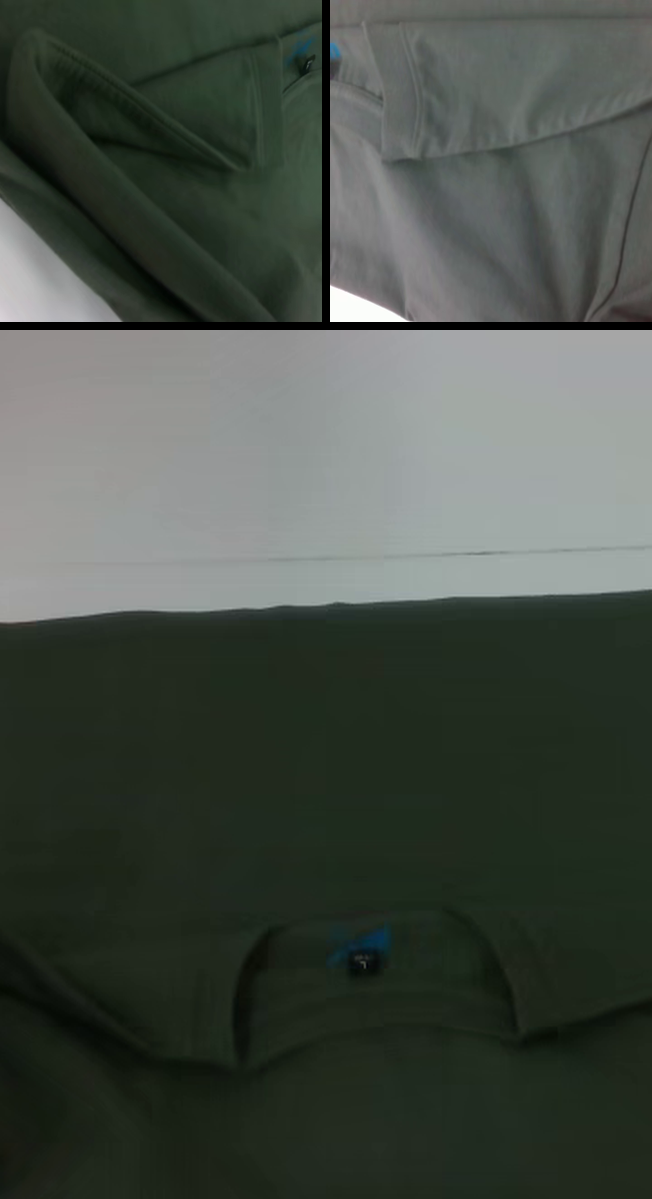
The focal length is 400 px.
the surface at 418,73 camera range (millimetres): 258
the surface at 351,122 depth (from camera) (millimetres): 282
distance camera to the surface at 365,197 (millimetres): 286
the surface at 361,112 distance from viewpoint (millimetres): 280
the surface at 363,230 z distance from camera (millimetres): 290
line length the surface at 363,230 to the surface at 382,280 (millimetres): 38
